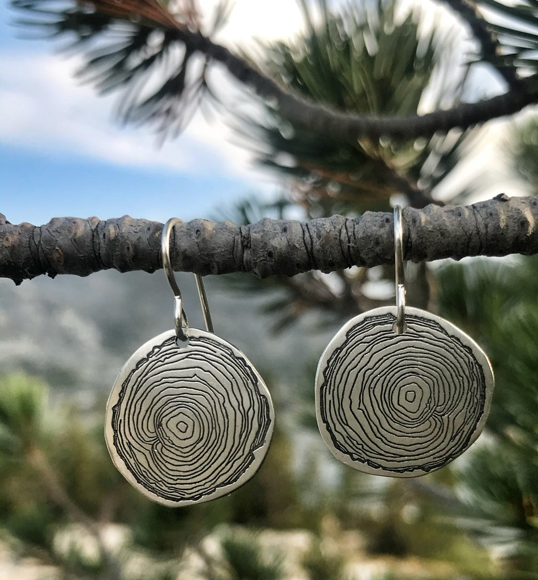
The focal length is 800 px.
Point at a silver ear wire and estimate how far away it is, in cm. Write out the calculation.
Position in the image: (398, 271)
Endpoints: (397, 205), (401, 333)
Size in the image = √((401 - 397)² + (333 - 205)²) = 128 px
Actual size ≈ 1.4 cm
Depth = focal length · actual size / size in the image = 800 · 1.4 / 128 = 8.8 cm
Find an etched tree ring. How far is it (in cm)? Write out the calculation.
Position in the image: (402, 393)
Endpoints: (317, 409), (492, 376)
Size in the image = √((492 - 317)² + (409 - 376)²) = 178 px
Actual size ≈ 2.2 cm
Depth = focal length · actual size / size in the image = 800 · 2.2 / 178 = 9.9 cm
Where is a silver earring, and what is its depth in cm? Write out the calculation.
Position in the image: (188, 410)
Endpoints: (179, 220), (191, 503)
Size in the image = √((191 - 179)² + (503 - 220)²) = 283 px
Actual size ≈ 3.4 cm
Depth = focal length · actual size / size in the image = 800 · 3.4 / 283 = 9.6 cm
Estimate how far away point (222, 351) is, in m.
0.10
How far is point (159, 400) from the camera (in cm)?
9.7
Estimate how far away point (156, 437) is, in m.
0.10
